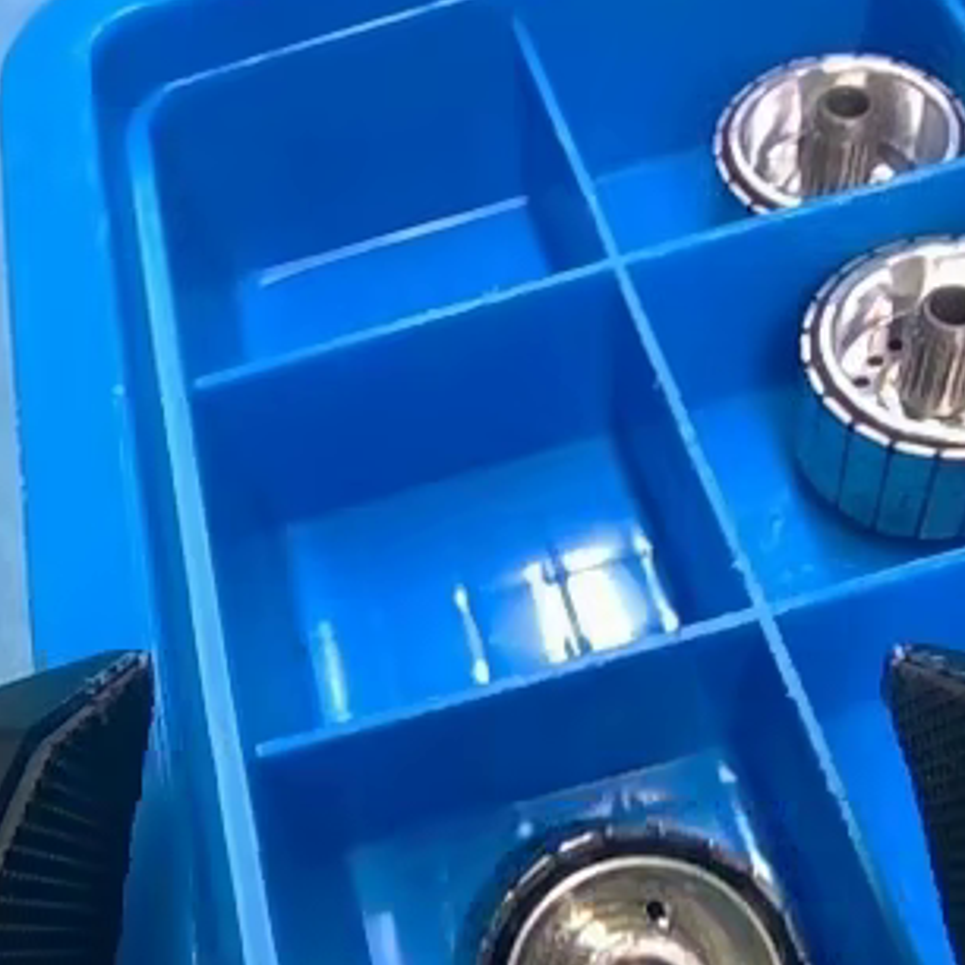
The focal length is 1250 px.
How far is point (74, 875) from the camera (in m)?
0.082
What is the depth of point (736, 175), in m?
0.171
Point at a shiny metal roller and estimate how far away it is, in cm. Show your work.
Position in the image: (824, 124)
Edges: (717, 154), (952, 91)
Size in the image = √((952 - 717)² + (154 - 91)²) = 243 px
Physical size ≈ 3.1 cm
Depth = focal length · physical size / size in the image = 1250 · 3.1 / 243 = 15.9 cm
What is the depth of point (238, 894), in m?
0.116
